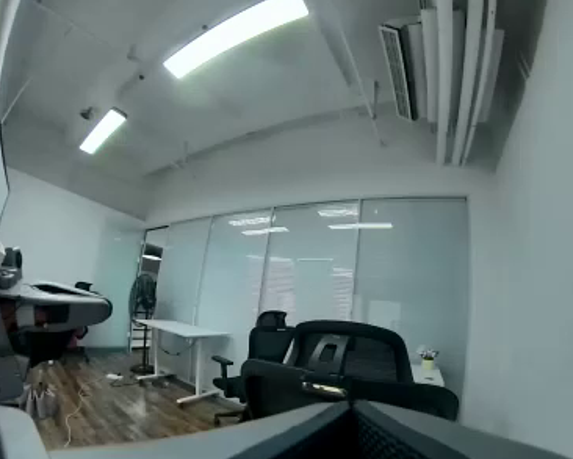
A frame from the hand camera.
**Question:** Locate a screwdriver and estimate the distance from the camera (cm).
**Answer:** I can't answer that: there isn't a screwdriver in the photo.

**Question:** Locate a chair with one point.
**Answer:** (327, 357)

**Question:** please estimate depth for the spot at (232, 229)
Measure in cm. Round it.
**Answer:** 416 centimeters, roughly.

